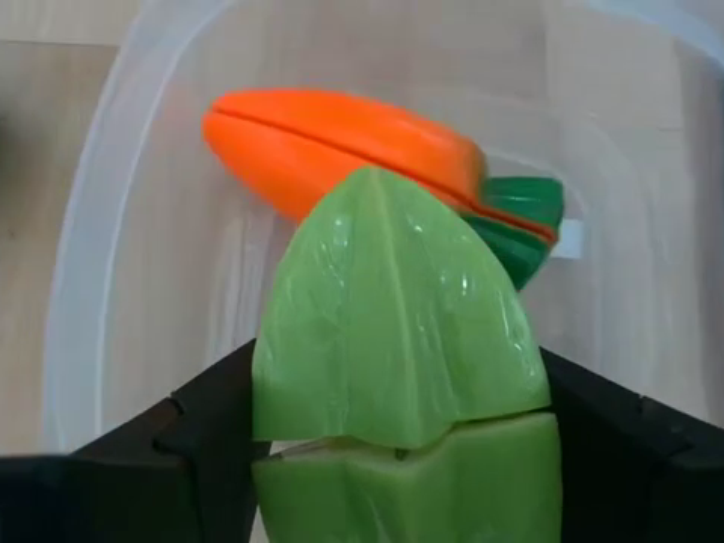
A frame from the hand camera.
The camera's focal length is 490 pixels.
The point at x=306, y=512 is how far from the point at x=82, y=444 (centimetres)? Answer: 8.6
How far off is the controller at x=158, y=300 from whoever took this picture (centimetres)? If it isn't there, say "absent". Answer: absent
